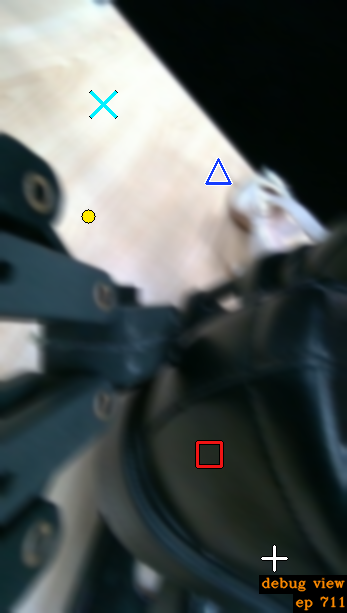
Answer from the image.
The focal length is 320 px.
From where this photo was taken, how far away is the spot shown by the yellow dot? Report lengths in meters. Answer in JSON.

{"estimate_m": 0.277}

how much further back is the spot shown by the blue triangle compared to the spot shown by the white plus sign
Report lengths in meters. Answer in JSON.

{"estimate_m": 0.370}

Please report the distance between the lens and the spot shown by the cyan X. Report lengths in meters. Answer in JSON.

{"estimate_m": 0.338}

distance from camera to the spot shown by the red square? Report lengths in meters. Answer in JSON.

{"estimate_m": 0.076}

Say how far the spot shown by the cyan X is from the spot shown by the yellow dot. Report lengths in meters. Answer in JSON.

{"estimate_m": 0.148}

